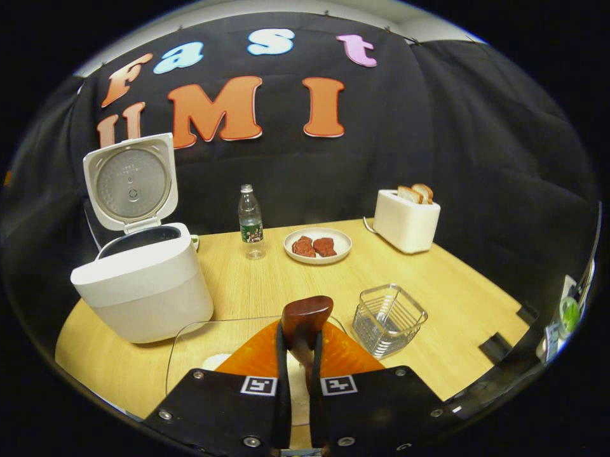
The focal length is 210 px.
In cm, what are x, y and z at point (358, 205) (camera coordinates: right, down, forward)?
(23.2, -11.5, 85.8)

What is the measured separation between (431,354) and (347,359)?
0.259 metres

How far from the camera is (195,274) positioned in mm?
265

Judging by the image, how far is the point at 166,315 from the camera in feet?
0.725

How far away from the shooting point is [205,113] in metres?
0.564

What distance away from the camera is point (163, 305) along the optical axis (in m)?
0.216

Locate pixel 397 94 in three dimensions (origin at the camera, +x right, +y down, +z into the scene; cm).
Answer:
(43.0, -69.2, 65.5)

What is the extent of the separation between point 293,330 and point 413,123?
1025mm

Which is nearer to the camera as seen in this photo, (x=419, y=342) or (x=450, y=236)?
(x=419, y=342)

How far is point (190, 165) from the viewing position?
0.646 metres

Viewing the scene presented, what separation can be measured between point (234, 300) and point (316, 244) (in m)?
0.311

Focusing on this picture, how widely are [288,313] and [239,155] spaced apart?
2.334 ft

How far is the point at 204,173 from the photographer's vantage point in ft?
2.202

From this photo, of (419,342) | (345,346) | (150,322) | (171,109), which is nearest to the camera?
(345,346)

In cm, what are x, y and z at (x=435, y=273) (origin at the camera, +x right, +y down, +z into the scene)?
(33.7, 12.7, 43.1)

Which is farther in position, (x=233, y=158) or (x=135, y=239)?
(x=233, y=158)

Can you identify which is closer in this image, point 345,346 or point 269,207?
point 345,346

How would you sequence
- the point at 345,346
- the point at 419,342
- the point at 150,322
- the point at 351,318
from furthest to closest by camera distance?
the point at 351,318, the point at 419,342, the point at 150,322, the point at 345,346

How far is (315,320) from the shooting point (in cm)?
10.3

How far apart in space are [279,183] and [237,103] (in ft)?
1.314

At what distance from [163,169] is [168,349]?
17.35 inches

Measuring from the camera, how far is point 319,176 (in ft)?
2.536

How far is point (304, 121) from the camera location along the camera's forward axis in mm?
667
